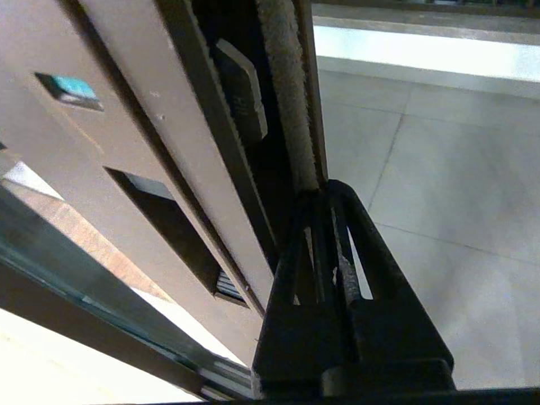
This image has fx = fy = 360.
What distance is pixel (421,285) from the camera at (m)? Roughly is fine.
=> around 1.24 meters
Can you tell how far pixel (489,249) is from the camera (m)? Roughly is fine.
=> around 1.23 meters
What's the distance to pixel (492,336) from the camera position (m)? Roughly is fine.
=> around 1.09 meters
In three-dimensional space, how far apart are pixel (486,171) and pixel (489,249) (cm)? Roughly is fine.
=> around 35 centimeters
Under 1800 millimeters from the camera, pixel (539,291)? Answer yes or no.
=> yes
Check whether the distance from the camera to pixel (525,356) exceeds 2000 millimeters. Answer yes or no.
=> no
